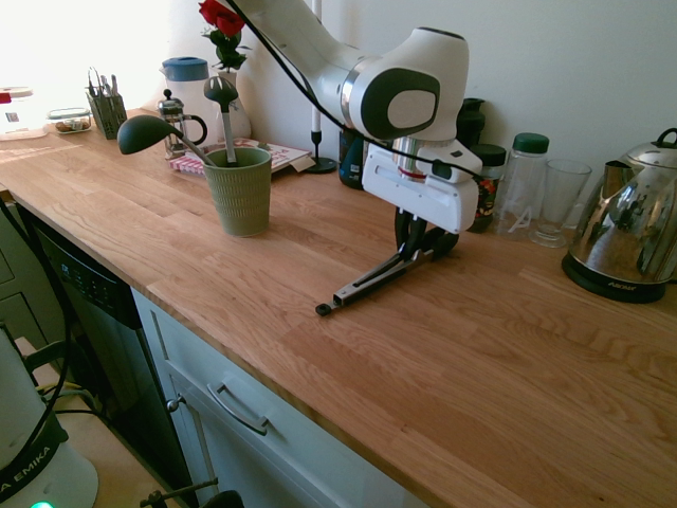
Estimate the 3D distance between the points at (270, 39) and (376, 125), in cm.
16.5
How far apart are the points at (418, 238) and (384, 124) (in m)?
0.239
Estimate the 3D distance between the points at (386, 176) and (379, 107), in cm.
18.8
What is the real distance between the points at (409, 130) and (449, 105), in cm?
7.3
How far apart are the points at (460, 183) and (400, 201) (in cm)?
11.3
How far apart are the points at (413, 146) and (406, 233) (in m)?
0.156
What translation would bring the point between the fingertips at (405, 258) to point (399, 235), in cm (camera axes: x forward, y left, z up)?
-2.3, 1.4, 3.9
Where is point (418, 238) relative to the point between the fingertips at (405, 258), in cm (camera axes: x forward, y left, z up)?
-3.4, -1.5, 3.3
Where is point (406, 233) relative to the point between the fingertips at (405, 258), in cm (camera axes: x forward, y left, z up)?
-3.7, 0.4, 4.2
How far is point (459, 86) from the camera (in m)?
0.539
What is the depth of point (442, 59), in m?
0.512
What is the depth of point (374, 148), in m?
0.681
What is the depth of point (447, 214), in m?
0.600
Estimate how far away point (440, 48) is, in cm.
50.6
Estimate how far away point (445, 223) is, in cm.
60.8
